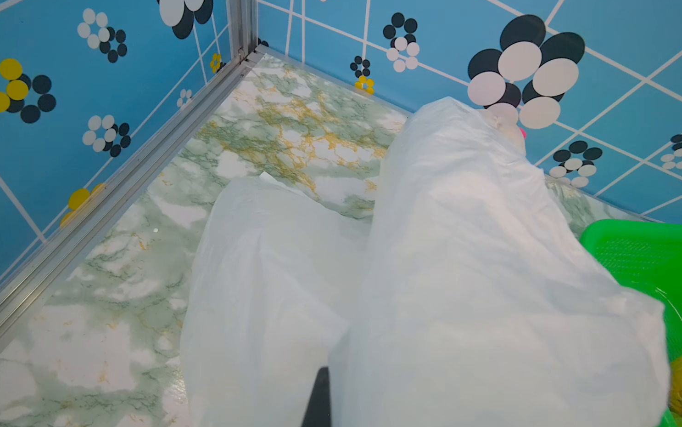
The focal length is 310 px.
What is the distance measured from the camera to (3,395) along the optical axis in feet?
0.843

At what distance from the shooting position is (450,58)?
489 millimetres

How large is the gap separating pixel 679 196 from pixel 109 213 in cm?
85.2

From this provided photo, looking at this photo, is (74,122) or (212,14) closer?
(74,122)

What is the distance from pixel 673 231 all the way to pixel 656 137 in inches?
6.27

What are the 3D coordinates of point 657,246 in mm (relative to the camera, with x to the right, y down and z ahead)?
(406, 41, 410)

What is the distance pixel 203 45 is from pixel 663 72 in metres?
0.657

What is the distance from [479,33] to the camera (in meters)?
0.452

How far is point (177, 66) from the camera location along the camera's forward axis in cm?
45.2

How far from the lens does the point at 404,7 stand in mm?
457

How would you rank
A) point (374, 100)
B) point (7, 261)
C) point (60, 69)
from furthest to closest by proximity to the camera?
point (374, 100)
point (7, 261)
point (60, 69)

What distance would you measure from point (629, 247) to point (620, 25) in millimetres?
264

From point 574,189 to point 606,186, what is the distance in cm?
5.8

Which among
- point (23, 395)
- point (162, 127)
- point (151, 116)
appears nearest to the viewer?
point (23, 395)

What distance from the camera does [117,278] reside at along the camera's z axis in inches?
12.54

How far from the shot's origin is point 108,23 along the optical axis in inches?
12.74

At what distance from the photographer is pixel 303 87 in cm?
51.7

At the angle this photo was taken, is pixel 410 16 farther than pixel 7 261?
Yes

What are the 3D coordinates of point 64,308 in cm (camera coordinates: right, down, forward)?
(-27.2, 8.7, 29.6)

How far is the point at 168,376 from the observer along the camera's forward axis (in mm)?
290

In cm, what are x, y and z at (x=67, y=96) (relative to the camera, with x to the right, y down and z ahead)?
(-29.1, -11.6, 31.6)

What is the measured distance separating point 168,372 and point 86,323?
9.4cm

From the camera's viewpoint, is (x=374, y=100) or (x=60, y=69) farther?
(x=374, y=100)
